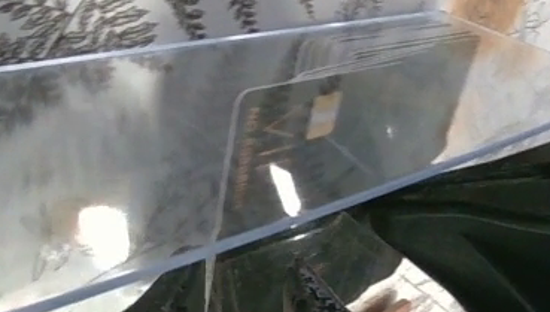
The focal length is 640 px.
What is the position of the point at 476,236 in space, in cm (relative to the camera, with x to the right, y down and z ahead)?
(4.8, 1.9, 15.3)

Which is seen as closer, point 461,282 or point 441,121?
point 441,121

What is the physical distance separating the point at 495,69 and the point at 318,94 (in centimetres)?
4.9

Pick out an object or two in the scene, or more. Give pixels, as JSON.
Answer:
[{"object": "black card", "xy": [286, 141]}]

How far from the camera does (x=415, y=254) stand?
176mm

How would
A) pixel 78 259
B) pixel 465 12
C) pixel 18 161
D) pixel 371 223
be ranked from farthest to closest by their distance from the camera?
pixel 465 12 > pixel 371 223 > pixel 78 259 > pixel 18 161

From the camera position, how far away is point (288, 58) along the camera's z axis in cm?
15.5

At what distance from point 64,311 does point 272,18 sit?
0.088 meters

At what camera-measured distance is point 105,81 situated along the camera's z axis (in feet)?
0.438

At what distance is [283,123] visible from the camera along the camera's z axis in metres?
0.143

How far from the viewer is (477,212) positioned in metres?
0.148

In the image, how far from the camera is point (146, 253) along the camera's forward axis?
0.159m

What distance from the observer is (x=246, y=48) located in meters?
0.151

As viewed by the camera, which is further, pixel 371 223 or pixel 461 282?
pixel 371 223

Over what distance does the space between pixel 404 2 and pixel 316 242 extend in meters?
0.073

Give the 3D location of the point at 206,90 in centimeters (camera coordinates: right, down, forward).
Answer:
(-1.6, -1.5, 14.7)

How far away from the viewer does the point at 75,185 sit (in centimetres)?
14.1
